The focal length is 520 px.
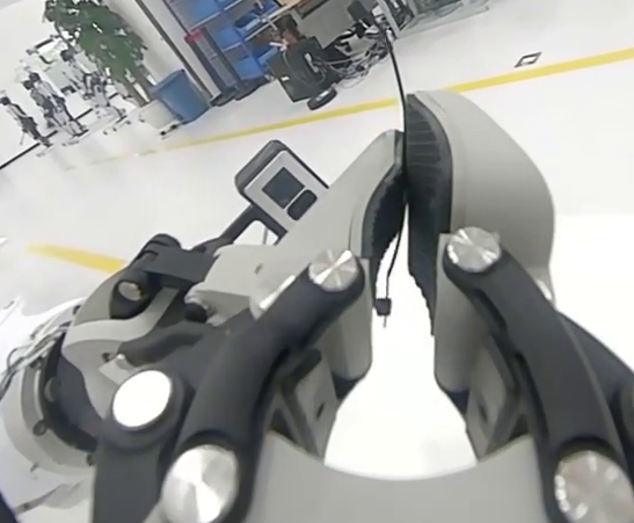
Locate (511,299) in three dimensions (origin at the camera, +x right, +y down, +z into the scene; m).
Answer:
(0.031, 0.006, 0.081)

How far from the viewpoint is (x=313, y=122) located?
3498 mm

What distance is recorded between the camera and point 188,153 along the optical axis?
4.569 meters

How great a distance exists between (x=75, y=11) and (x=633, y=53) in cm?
521.1

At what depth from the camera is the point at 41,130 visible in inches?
259.97

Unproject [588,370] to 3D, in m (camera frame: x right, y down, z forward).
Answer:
(0.038, 0.015, 0.072)

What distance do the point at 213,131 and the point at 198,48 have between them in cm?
112.6

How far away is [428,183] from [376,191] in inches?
0.44

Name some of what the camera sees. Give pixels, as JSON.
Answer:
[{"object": "thin black plastic zip tie", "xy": [398, 68]}]

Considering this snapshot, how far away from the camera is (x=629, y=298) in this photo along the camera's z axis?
0.431 m

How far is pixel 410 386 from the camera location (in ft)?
1.680

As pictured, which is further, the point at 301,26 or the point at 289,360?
the point at 301,26

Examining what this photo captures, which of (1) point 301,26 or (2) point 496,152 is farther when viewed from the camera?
(1) point 301,26

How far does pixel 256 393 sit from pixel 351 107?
3.433 m

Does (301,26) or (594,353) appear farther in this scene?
(301,26)

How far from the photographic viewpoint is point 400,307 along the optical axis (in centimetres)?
60.1

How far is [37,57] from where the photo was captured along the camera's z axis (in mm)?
6308

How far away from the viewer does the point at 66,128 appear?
6.462 meters
